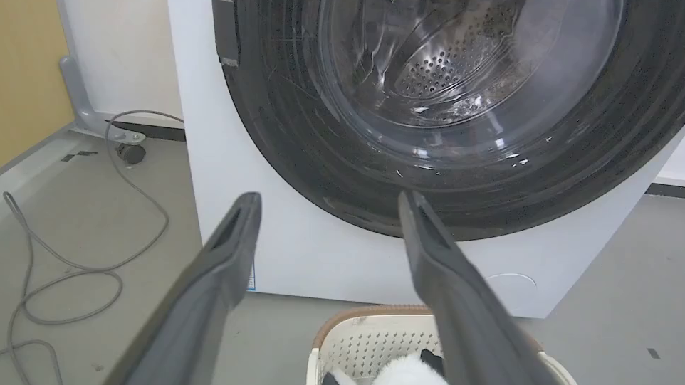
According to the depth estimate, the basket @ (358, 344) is 19 in from the camera.
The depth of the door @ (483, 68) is 16 in.
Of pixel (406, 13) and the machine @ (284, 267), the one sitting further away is the machine @ (284, 267).
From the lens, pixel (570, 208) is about 17 in away.
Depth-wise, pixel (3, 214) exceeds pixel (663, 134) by 14 in.
